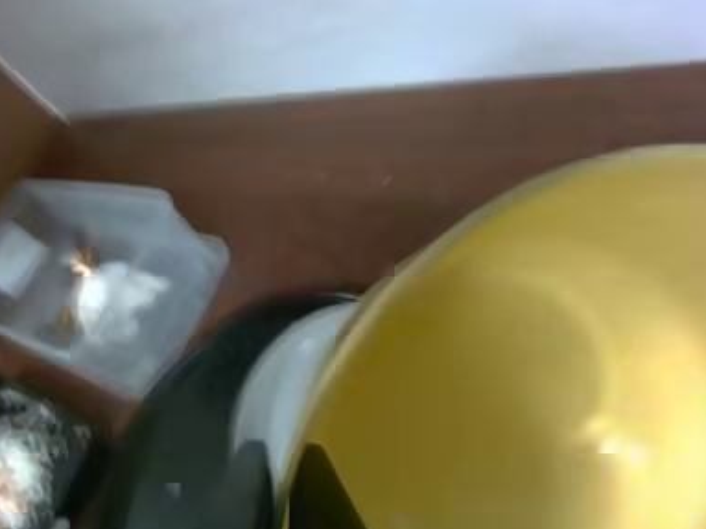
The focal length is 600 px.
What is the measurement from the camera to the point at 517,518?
128mm

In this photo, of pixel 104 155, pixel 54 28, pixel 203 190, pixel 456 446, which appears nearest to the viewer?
pixel 456 446

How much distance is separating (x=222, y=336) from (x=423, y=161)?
10.18 inches

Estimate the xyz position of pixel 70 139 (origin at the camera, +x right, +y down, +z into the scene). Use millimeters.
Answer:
(-499, -222, 999)

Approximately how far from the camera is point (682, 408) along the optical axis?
0.448 feet

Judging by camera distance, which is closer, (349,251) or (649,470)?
(649,470)

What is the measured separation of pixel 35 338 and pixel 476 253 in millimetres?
701

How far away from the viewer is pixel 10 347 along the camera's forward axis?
722mm

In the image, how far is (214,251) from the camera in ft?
2.123

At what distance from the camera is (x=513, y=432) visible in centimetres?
12.8

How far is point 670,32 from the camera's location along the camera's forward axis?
1.672 ft

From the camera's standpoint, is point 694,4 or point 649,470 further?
point 694,4

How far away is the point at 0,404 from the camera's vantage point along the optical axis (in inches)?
26.04

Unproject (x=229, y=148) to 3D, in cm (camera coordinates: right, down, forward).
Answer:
(-16.0, -15.0, 75.6)

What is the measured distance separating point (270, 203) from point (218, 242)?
0.072 m

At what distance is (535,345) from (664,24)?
18.78 inches

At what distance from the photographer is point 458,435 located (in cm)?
12.6

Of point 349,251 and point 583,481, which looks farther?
point 349,251

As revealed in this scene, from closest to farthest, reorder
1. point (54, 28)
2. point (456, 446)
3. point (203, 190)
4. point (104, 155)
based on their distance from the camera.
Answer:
point (456, 446) → point (203, 190) → point (54, 28) → point (104, 155)

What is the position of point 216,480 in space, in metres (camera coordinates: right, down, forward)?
(-0.115, 0.180, 0.492)

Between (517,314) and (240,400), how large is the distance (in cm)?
41.4

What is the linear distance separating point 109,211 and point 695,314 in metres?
0.659

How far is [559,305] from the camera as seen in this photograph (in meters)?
0.129
